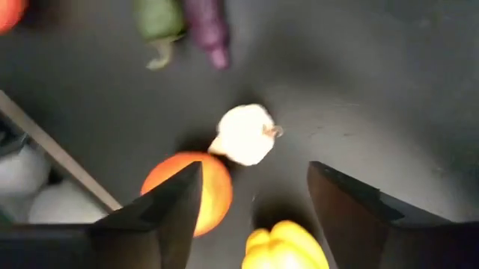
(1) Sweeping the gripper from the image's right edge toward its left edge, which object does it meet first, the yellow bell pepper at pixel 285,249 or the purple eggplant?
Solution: The yellow bell pepper.
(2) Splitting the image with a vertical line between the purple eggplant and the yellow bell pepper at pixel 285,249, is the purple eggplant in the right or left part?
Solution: Left.
